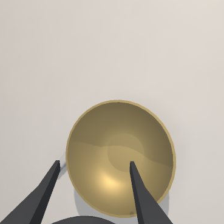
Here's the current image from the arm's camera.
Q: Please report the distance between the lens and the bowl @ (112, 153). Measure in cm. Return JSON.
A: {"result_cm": 27.5}
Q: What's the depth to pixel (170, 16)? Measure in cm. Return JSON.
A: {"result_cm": 26.8}
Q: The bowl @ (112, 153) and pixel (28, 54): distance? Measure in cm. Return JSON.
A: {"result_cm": 25.6}
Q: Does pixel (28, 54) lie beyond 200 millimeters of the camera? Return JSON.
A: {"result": true}
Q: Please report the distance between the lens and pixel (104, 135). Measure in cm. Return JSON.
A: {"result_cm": 27.9}
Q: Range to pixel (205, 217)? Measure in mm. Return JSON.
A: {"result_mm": 228}
